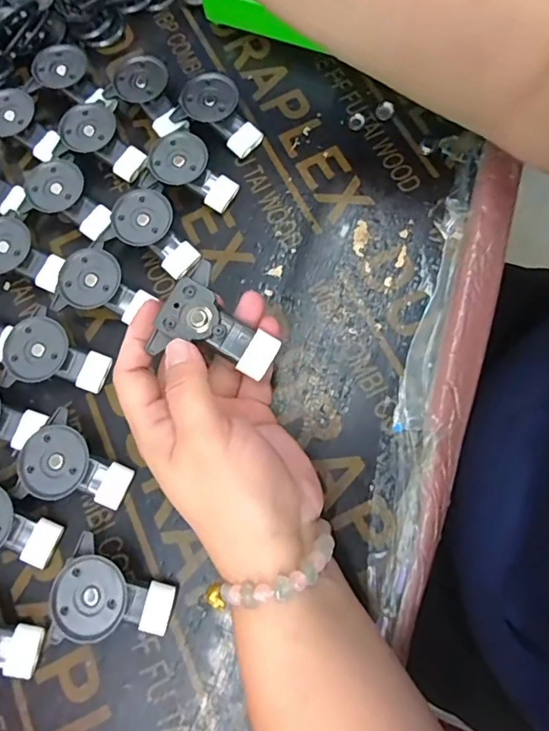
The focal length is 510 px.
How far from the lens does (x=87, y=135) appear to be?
0.364 meters

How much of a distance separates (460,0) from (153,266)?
0.826 ft

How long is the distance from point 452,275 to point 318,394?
0.126 m

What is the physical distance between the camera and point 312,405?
0.348 metres

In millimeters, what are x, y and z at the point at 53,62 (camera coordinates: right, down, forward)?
(-178, -245, 372)

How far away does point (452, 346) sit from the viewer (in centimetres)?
34.4

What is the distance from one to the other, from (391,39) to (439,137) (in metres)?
0.112

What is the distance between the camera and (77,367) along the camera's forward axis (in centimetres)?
34.2

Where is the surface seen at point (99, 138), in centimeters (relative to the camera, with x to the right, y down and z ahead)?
(-13.4, -17.5, 36.4)

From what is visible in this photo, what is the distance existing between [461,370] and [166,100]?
0.299 m

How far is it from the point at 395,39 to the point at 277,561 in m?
0.291

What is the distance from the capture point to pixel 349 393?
0.349 metres

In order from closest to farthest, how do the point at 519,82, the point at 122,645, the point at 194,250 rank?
the point at 519,82 → the point at 122,645 → the point at 194,250

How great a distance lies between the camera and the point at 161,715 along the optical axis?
0.314 m

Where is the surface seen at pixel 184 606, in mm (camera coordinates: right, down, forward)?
(-55, 143, 323)

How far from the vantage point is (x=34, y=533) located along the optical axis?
12.64 inches

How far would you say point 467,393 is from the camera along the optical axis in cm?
34.2

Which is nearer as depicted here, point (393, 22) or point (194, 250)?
point (393, 22)

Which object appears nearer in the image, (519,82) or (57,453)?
(519,82)

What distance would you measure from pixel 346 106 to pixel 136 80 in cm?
16.8

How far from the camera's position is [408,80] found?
0.308m

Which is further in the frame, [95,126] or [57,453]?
[95,126]

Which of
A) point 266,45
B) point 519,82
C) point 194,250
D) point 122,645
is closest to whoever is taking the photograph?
point 519,82
